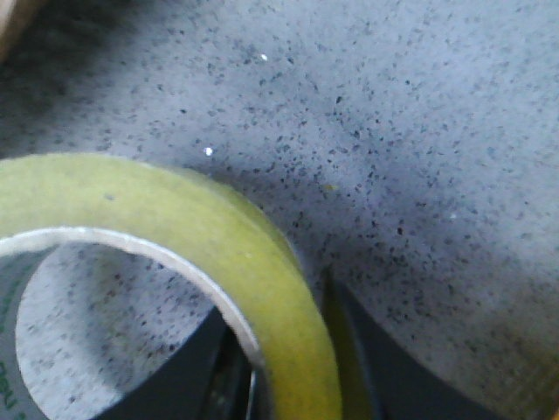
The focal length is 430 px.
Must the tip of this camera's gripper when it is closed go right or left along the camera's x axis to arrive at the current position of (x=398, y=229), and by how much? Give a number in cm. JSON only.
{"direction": "right", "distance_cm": 4.9}

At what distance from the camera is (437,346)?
183 millimetres

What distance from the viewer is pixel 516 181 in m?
0.18

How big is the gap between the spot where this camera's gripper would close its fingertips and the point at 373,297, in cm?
7.7

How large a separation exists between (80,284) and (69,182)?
113 mm

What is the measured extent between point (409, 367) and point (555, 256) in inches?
5.73

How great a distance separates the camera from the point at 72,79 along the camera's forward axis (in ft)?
0.59

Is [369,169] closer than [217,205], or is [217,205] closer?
[217,205]

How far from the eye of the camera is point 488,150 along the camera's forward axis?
184mm

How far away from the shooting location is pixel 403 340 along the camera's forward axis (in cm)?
18.3

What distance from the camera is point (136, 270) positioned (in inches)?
7.15

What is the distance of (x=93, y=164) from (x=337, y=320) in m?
0.06

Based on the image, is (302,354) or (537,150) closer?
(302,354)

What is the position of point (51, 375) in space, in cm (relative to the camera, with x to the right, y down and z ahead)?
(-9.4, 7.3, 18.1)

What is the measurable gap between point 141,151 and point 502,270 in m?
0.16

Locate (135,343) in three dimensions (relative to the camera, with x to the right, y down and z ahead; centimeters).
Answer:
(-5.9, 6.0, 18.1)

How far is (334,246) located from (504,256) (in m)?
0.07

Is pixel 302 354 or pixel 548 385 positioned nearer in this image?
pixel 302 354

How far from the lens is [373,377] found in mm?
71

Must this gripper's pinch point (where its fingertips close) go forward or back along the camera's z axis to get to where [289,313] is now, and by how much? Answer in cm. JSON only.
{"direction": "back", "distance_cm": 3.1}

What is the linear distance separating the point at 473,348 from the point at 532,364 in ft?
0.08

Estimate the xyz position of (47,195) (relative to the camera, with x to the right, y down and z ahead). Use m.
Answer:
(-0.044, -0.001, 0.083)

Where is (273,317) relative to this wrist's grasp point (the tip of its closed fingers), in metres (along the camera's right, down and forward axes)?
(-0.004, -0.009, -0.031)

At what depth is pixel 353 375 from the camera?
0.08 meters

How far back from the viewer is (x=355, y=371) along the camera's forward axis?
0.08 meters
